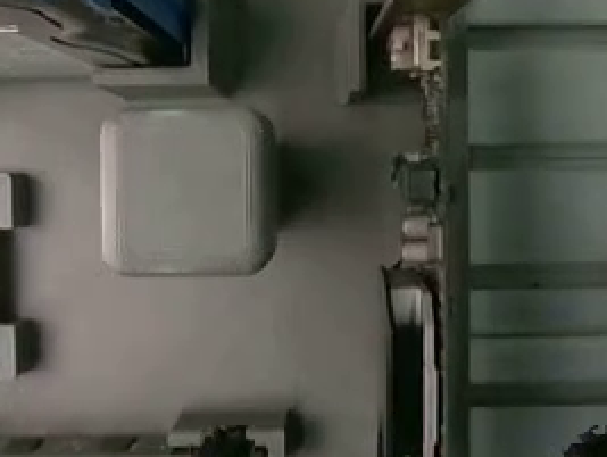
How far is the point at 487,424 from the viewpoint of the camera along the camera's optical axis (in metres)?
0.296

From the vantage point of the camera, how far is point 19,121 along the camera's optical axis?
0.291 m

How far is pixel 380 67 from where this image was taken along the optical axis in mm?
261

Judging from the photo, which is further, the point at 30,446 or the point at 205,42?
the point at 30,446

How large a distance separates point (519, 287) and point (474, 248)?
20 mm

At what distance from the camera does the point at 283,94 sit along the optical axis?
0.288 meters

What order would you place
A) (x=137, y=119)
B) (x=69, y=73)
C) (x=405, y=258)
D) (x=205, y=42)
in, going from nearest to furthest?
(x=137, y=119) → (x=405, y=258) → (x=205, y=42) → (x=69, y=73)

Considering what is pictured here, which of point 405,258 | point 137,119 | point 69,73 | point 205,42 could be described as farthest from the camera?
point 69,73

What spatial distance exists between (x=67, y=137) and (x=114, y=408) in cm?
8.9

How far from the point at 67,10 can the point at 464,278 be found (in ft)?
0.546

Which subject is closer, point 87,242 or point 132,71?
point 132,71

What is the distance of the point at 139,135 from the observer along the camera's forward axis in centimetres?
15.1

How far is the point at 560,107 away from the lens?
28.8 centimetres

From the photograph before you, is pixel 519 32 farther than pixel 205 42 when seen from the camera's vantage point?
Yes

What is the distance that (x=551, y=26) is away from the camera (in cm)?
28.6

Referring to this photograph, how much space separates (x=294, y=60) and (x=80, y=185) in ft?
0.260

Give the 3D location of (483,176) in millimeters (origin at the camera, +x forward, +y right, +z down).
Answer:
(291, 59, -17)

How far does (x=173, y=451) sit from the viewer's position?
0.894 feet

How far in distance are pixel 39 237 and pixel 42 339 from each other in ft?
0.108

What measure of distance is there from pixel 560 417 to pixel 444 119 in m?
0.130

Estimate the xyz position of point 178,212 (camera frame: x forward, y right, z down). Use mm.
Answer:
(151, -21, -3)

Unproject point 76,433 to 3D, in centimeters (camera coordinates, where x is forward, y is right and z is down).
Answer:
(29.7, -7.3, 6.6)

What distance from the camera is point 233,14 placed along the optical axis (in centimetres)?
28.3
